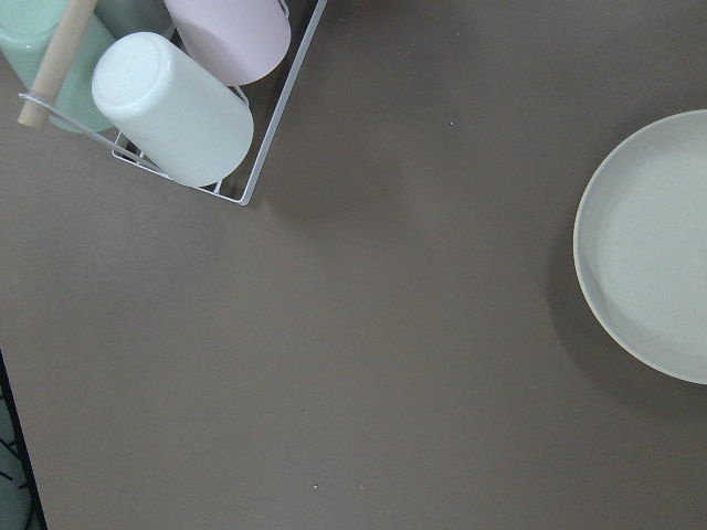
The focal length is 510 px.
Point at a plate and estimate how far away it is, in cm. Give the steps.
Position in the image: (652, 243)
Edge pixels: (640, 129), (640, 360)
Size in pixels = 360 - 129 = 231 px
Physical size ≈ 17.0 cm
Depth = focal length * physical size / size in pixels = 510 * 17.0 / 231 = 37.5 cm
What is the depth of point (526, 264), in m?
0.41
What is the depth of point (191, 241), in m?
0.45
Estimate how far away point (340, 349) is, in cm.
42.2
